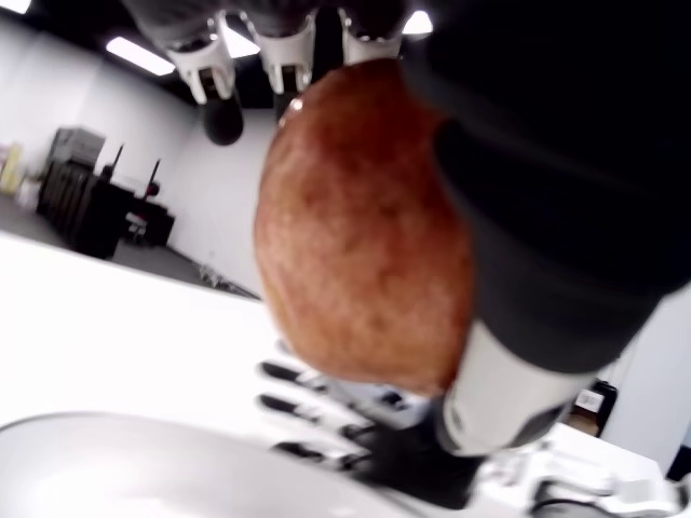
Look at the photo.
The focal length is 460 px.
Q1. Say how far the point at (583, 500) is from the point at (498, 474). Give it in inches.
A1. Estimated: 1.8in.

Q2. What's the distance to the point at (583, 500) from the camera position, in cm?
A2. The point at (583, 500) sits about 15.1cm away.

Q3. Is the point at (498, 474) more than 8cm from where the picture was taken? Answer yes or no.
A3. yes

